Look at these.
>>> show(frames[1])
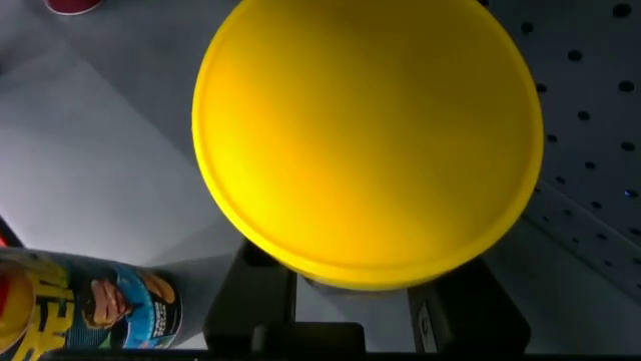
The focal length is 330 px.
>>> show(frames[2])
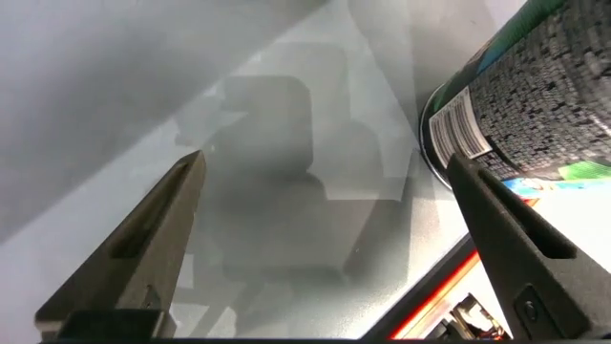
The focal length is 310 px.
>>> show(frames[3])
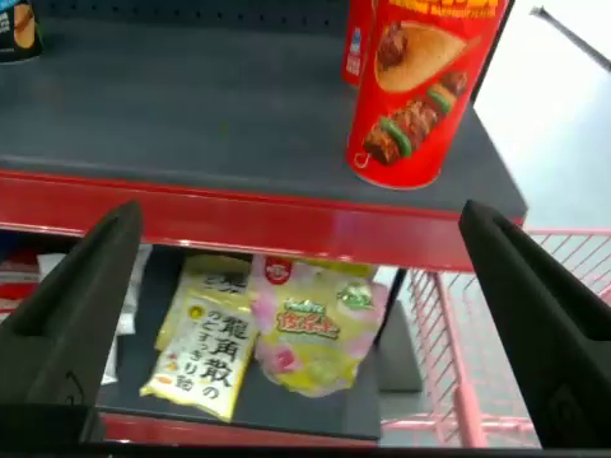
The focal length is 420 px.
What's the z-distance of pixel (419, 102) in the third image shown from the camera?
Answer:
23.3 centimetres
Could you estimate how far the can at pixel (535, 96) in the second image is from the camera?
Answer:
8.7 centimetres
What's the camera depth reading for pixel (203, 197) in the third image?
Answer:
25.6 centimetres
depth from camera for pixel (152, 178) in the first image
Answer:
27.6 centimetres
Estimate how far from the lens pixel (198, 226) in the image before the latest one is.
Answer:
15.0 centimetres
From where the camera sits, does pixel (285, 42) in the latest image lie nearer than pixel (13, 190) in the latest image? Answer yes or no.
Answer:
no
